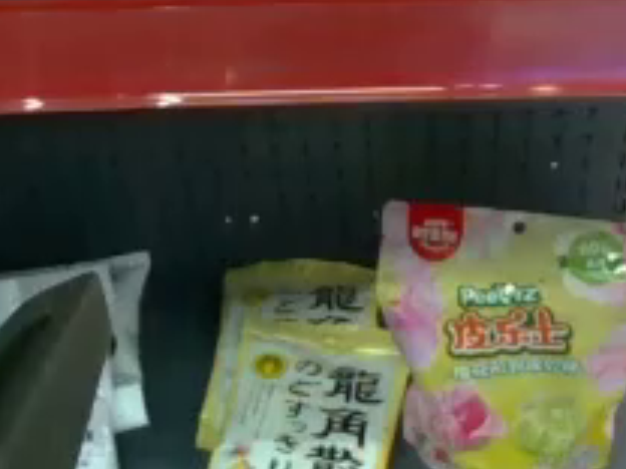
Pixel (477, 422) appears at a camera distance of 25.5 inches.
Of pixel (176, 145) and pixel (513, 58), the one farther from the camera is pixel (176, 145).
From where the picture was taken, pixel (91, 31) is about 14.8 inches away.
